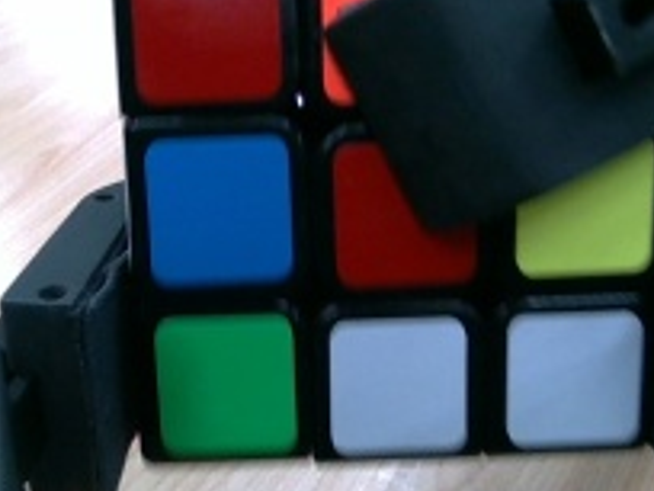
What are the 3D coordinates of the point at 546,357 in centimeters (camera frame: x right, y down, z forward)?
(2.3, 1.2, 7.6)

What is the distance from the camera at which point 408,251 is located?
7.4 cm

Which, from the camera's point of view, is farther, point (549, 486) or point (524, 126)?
point (549, 486)

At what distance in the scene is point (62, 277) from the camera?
0.073m

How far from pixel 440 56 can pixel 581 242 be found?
0.091ft

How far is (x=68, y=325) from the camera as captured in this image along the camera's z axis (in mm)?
68

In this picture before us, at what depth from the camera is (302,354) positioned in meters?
0.076

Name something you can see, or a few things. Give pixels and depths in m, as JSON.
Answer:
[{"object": "cube", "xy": [219, 206], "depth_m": 0.073}]

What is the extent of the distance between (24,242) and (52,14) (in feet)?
0.779

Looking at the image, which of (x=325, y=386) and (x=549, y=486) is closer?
(x=325, y=386)

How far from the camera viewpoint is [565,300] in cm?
7.6

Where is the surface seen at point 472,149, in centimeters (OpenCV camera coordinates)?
(1.3, -0.9, 6.2)

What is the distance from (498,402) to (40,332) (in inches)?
1.92

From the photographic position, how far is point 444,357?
0.076 metres

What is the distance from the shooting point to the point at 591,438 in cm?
7.8

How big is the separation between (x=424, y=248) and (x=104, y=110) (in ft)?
0.966

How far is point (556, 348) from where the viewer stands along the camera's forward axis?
7.6 centimetres
